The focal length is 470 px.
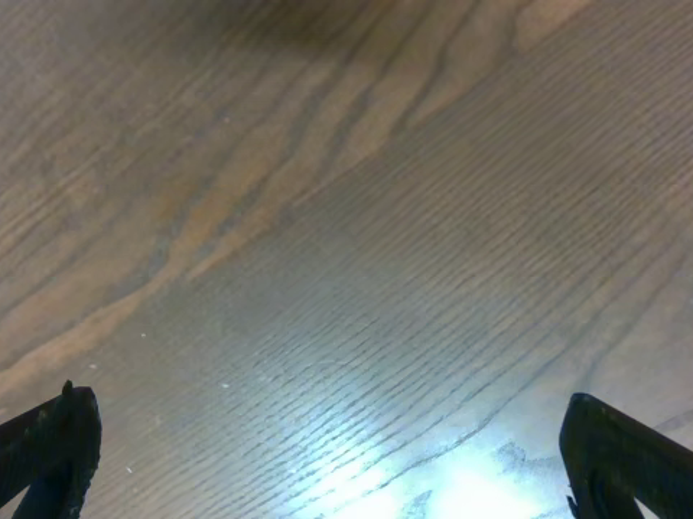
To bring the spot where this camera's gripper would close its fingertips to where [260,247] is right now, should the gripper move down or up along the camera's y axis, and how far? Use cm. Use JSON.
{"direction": "up", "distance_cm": 4.1}

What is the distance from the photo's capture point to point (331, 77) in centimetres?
25.3

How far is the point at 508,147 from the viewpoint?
256mm

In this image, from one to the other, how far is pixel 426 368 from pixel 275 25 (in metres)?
0.208

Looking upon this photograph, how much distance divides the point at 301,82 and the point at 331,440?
0.672 feet

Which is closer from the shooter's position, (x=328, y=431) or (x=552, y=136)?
(x=552, y=136)

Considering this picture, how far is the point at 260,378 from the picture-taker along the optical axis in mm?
272

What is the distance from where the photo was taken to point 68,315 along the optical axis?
10.61 inches

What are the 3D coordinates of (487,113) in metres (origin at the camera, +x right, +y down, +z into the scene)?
(0.076, -0.079, 0.254)

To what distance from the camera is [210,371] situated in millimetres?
272

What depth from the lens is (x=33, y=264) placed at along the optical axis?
10.49 inches

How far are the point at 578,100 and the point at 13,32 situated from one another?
0.312 meters

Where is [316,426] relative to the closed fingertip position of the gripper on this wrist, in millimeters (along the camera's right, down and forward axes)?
(-14, 64, 180)

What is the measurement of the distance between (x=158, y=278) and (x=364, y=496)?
0.582ft

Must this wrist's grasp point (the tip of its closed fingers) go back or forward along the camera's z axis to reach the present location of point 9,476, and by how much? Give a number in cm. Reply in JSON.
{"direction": "back", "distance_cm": 2.7}

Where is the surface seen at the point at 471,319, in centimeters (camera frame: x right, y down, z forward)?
(7.0, 3.4, 26.7)

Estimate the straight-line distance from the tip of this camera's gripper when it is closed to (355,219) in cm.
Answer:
17.6

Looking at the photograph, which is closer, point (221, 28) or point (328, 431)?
point (221, 28)

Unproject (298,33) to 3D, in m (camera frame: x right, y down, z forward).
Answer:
(-0.026, -0.122, 0.250)

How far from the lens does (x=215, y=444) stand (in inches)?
10.92

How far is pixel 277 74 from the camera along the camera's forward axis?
9.96 inches

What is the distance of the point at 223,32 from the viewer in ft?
0.823

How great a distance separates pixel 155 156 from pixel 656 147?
0.273m

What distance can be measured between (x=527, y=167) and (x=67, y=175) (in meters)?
0.258
